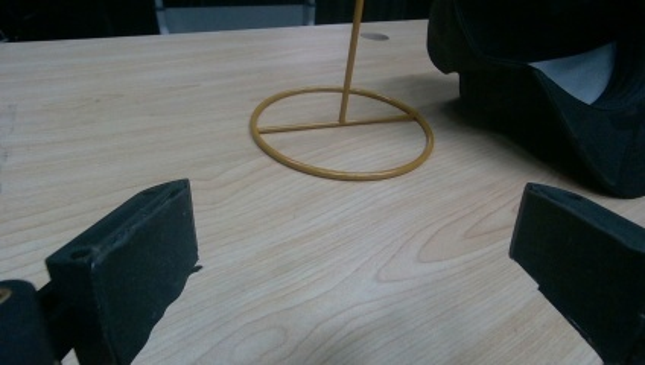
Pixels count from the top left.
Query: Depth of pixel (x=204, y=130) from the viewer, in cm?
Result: 27.6
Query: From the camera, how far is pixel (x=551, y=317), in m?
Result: 0.161
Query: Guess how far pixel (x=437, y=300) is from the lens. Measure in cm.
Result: 16.4
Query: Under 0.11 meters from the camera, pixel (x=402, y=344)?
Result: No.
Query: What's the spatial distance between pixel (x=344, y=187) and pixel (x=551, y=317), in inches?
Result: 5.3
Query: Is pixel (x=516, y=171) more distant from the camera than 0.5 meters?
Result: No.
